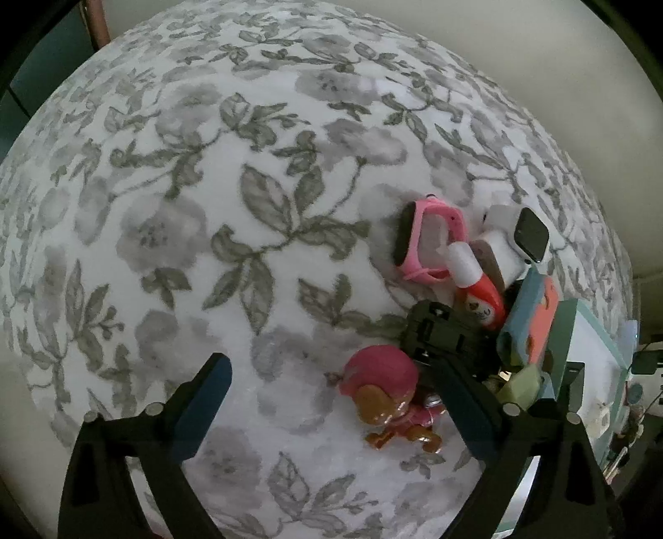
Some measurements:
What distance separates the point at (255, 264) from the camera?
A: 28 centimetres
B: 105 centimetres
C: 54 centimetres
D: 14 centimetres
D: 14 centimetres

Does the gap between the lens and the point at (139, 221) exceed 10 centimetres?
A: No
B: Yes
B: Yes

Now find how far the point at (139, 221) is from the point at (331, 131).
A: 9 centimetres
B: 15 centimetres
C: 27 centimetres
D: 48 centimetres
B: 15 centimetres

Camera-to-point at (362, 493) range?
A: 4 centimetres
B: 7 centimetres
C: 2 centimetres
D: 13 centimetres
D: 13 centimetres

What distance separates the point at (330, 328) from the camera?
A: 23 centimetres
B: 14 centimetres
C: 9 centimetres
B: 14 centimetres

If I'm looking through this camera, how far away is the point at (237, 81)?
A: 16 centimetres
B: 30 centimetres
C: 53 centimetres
A: 16 centimetres

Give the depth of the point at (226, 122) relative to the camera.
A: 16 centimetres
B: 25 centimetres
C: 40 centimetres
A: 16 centimetres

